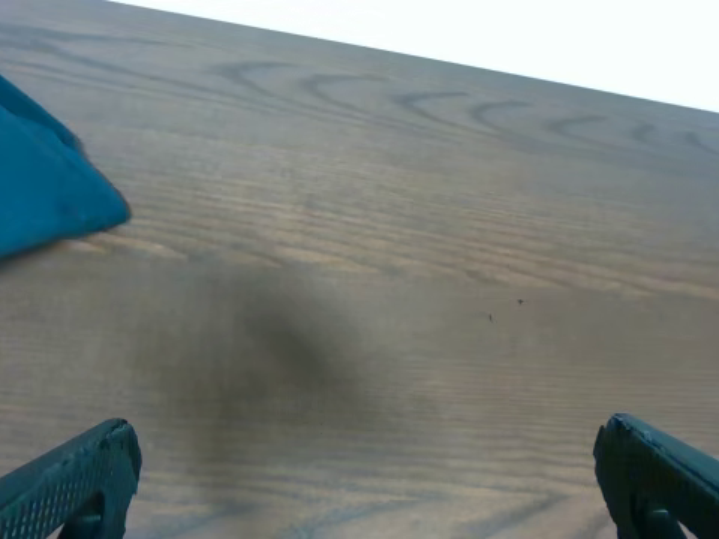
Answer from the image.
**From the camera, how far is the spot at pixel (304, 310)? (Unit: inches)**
15.2in

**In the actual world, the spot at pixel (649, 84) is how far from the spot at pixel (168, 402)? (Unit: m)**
0.736m

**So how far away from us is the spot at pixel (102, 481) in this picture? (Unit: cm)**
8.4cm

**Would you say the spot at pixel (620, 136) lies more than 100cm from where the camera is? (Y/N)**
N

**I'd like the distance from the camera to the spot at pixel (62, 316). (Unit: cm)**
34.4cm

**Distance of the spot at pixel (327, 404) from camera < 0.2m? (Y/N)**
N

